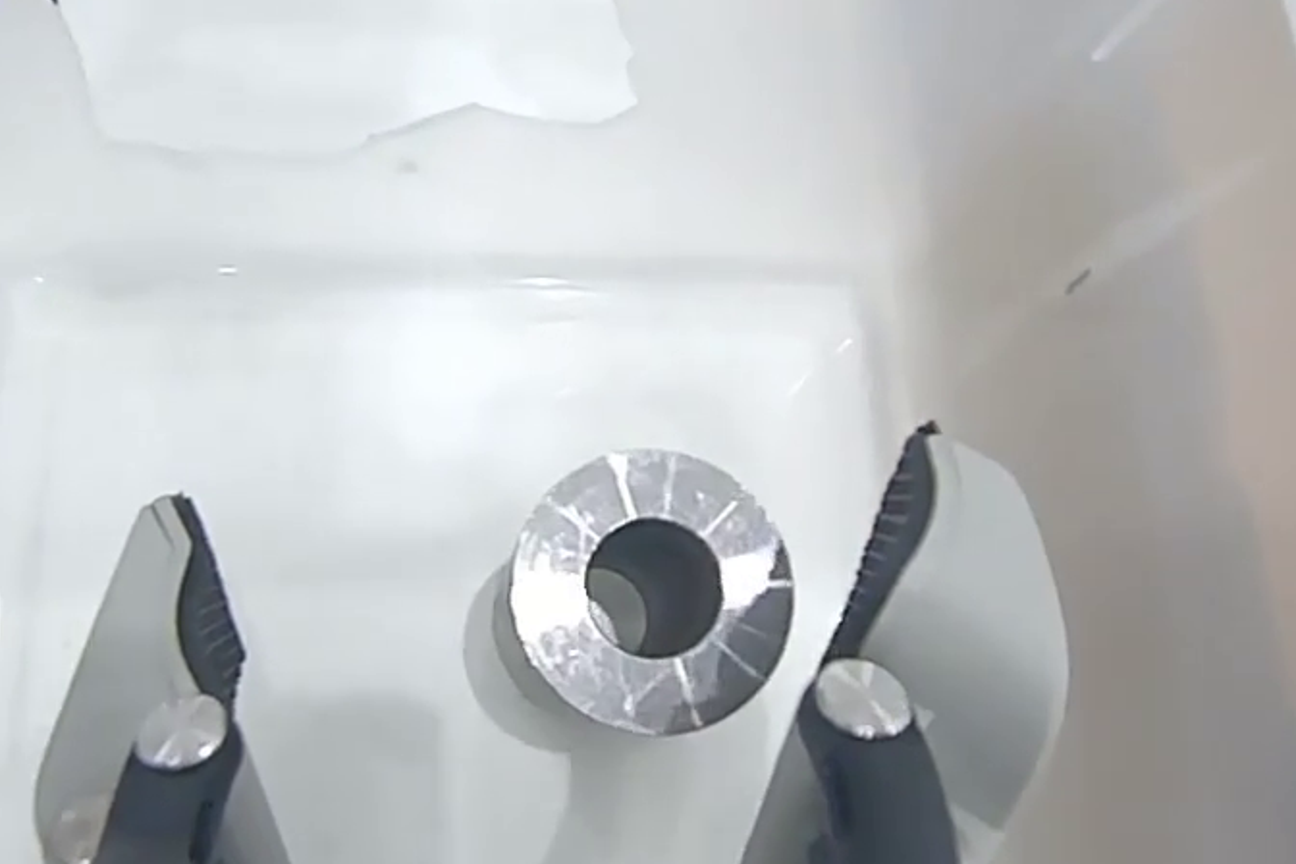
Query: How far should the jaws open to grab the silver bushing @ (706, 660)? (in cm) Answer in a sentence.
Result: For the silver bushing @ (706, 660), the width is 3.8 cm.
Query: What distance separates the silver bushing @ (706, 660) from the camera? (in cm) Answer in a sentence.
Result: As far as I can tell, the silver bushing @ (706, 660) is 11.9 cm from the camera.
